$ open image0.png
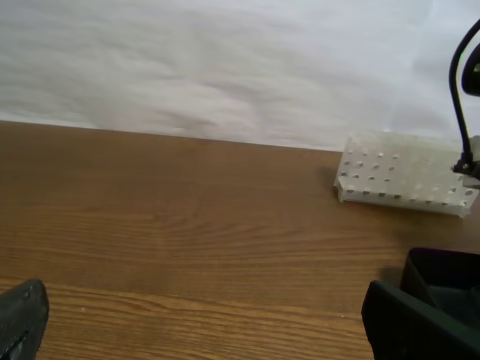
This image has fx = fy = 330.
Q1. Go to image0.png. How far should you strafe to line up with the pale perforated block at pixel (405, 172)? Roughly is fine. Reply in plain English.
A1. Close to 256 mm right.

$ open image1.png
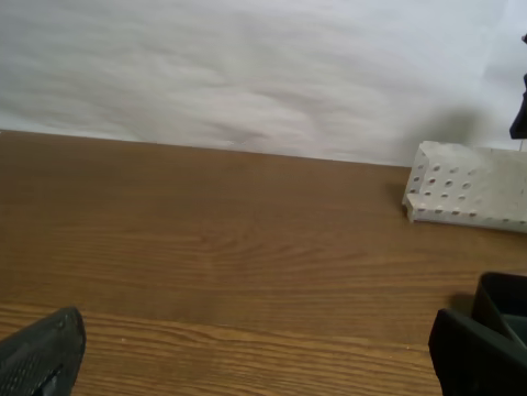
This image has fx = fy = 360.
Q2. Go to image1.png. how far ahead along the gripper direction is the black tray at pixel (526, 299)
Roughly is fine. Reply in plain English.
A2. Approximately 198 mm.

